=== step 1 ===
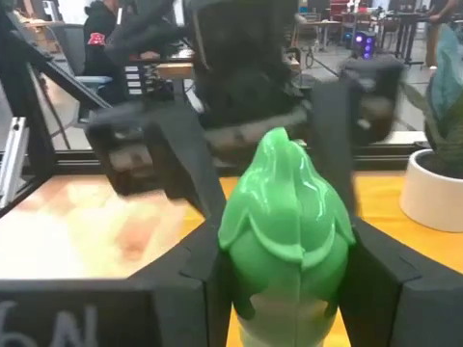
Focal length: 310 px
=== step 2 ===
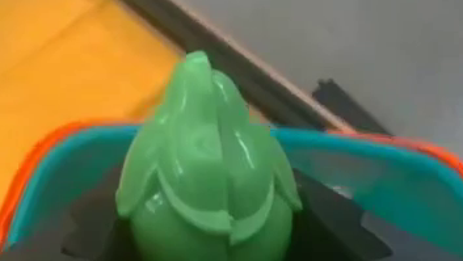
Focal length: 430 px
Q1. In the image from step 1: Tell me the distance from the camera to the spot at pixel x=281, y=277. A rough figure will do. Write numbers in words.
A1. seven centimetres

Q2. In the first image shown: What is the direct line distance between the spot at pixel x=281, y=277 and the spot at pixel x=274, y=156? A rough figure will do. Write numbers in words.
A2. three centimetres

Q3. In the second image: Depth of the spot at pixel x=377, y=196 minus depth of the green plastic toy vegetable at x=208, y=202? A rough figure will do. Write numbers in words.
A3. sixteen centimetres

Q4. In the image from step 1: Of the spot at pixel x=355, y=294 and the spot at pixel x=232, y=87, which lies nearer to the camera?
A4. the spot at pixel x=355, y=294

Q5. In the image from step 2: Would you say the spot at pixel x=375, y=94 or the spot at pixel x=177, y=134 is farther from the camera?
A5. the spot at pixel x=375, y=94

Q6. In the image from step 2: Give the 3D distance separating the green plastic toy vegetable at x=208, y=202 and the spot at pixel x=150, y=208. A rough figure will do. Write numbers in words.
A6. one centimetre

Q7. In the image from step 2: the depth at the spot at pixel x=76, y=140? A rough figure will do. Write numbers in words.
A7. twenty centimetres

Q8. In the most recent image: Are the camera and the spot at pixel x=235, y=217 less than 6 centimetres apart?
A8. nope

